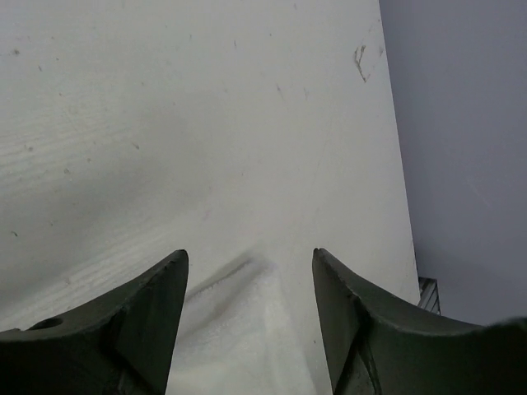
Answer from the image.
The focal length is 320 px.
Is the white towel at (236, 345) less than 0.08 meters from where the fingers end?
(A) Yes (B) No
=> B
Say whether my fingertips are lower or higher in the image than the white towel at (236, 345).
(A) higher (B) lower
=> A
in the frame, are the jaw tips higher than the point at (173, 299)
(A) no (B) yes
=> B
